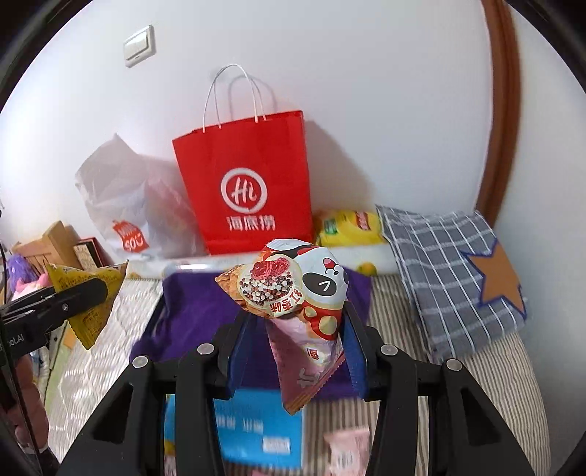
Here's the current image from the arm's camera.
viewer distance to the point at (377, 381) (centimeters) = 6.4
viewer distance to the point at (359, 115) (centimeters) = 37.2
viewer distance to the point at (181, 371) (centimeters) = 6.2
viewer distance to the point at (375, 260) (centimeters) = 38.4
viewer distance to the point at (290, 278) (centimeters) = 9.8
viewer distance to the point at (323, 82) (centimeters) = 33.3
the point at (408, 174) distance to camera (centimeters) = 44.2
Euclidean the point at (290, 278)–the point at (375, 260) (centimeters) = 31.9
